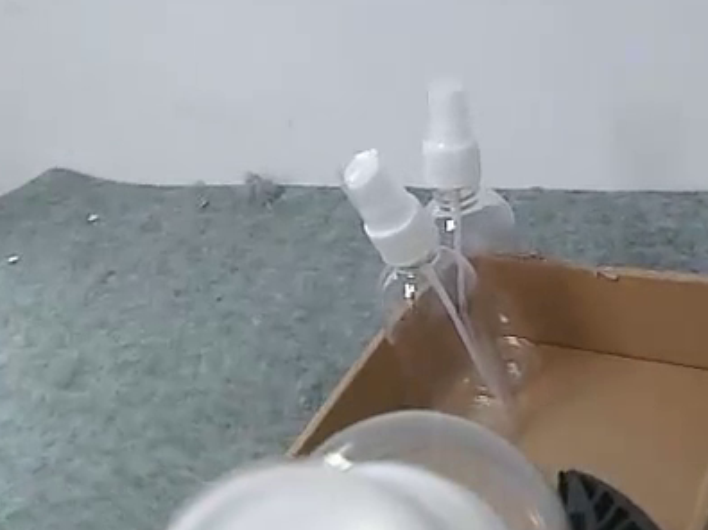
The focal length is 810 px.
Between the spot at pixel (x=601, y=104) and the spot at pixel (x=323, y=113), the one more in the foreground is the spot at pixel (x=601, y=104).
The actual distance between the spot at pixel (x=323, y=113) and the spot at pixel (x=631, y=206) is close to 0.247 m.
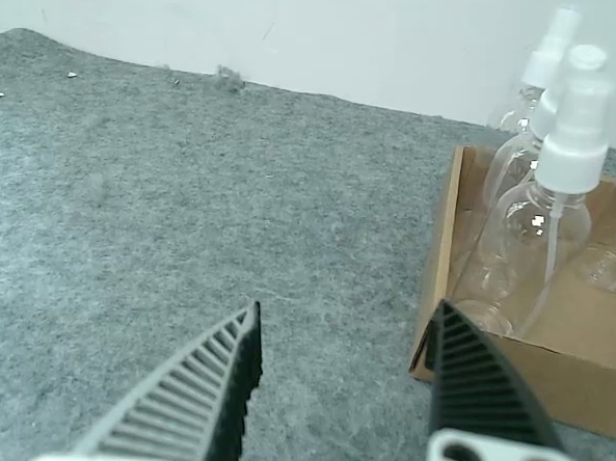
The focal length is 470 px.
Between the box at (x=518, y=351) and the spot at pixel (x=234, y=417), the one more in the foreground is the spot at pixel (x=234, y=417).
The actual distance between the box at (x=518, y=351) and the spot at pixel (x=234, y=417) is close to 0.176 m.
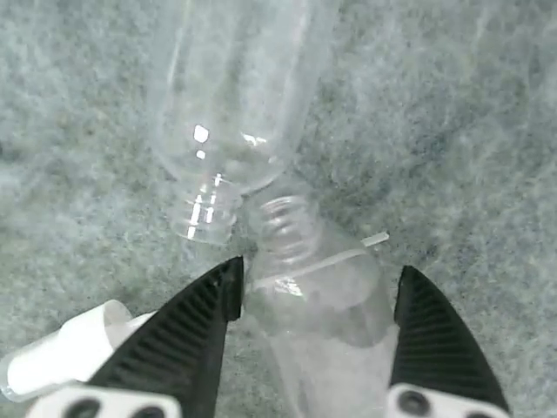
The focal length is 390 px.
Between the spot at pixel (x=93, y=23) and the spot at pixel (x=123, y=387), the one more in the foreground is the spot at pixel (x=123, y=387).
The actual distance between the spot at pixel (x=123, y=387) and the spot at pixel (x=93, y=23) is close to 0.103 m.
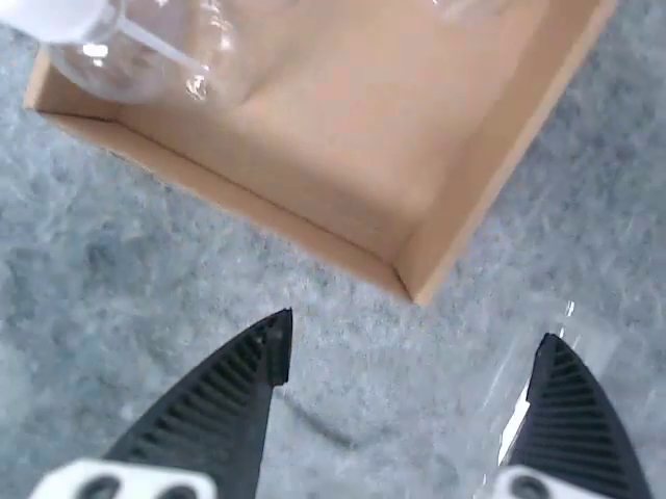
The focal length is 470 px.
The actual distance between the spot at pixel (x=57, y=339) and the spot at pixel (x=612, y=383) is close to 0.275 m.
